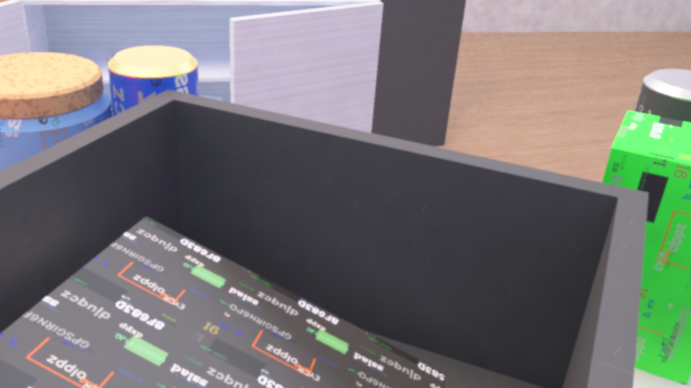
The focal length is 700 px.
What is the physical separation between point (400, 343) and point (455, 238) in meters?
0.078

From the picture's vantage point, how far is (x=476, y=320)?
0.373 m

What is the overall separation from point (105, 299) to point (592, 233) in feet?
0.715

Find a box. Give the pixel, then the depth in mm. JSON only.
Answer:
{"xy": [685, 228], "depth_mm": 356}

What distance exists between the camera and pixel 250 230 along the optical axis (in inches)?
16.07

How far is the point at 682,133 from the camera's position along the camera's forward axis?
0.378 m

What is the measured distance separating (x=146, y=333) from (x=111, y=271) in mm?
38

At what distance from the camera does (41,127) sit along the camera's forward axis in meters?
0.385

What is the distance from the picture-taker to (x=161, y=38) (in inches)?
57.61

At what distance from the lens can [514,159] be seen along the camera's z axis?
2531 mm

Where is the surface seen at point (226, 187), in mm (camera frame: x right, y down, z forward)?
(-68, -4, 402)

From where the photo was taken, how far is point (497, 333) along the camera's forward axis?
372 mm

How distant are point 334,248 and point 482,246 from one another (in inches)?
3.27

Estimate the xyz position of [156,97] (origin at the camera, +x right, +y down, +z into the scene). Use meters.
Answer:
(-0.106, -0.054, 0.391)

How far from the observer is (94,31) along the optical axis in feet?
4.674
